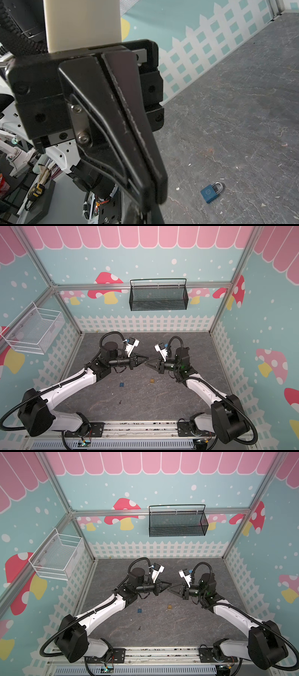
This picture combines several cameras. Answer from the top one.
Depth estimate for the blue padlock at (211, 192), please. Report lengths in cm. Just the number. 35.9
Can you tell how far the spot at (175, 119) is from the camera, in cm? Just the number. 60.1
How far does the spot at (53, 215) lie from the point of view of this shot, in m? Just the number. 0.651
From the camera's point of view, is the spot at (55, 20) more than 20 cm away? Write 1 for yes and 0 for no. 0
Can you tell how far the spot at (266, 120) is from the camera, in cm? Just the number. 40.1
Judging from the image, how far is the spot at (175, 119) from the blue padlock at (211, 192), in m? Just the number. 0.272
